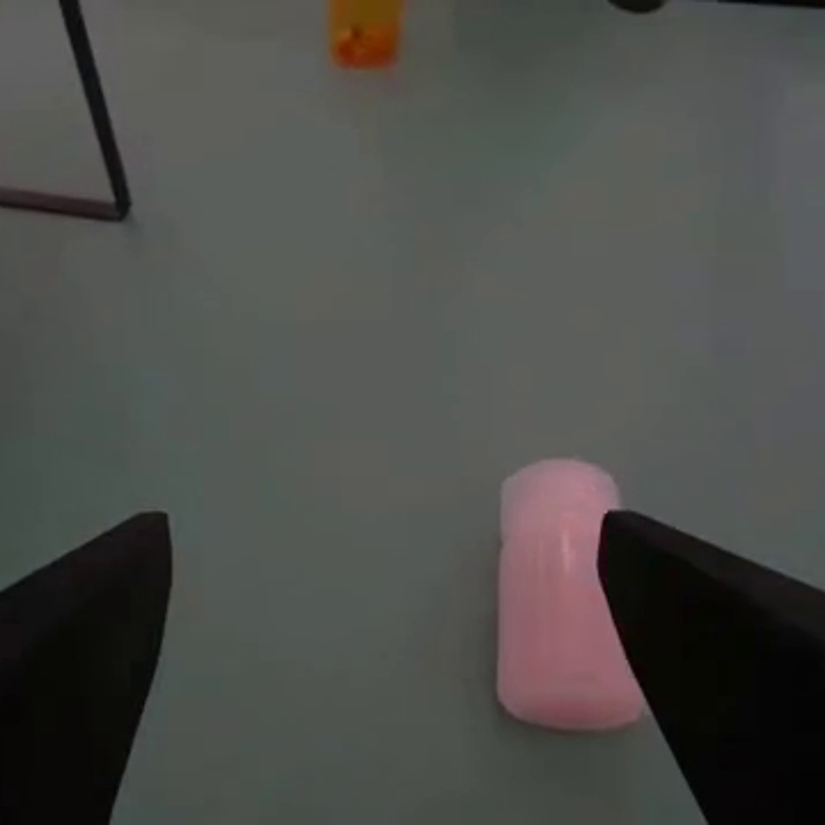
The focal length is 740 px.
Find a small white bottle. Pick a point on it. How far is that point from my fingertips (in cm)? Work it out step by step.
Where the fingertips would meet: pixel (389, 549), depth ≈ 11.0 cm
Small white bottle: pixel (567, 590), depth ≈ 17.5 cm
Ahead = object depth − fingertip depth = 17.5 − 11.0 = 6.5 cm
Right of the fingertips ≈ 4.8 cm
Down from the fingertips ≈ 2.1 cm
Straight-line distance = √(ahead² + right² + down²) = √(6.5² + 4.8² + 2.1²) = 8.3 cm
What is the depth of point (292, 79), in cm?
39.3
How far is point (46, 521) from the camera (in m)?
0.229
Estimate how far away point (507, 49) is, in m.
0.403
